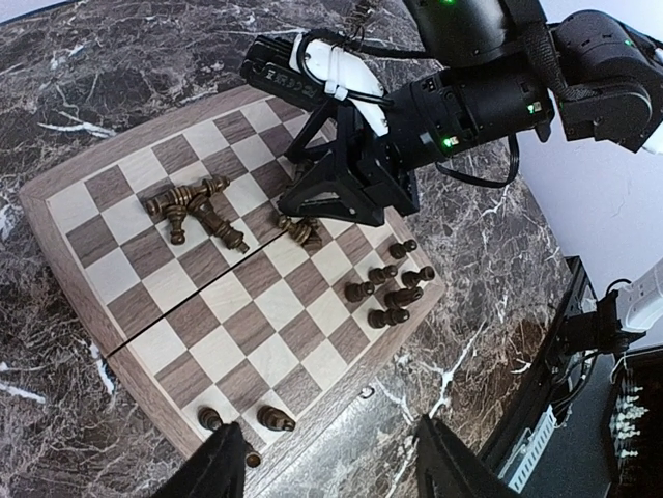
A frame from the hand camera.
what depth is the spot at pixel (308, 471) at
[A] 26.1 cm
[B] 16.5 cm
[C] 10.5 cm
A
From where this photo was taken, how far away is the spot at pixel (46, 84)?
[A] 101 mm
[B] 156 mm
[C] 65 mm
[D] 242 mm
D
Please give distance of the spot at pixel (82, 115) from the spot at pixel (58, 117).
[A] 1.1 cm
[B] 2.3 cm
B
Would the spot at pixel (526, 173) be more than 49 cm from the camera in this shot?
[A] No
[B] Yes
B
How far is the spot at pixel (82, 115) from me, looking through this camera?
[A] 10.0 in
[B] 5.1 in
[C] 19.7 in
A
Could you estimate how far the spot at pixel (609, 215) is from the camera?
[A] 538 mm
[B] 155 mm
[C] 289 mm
A
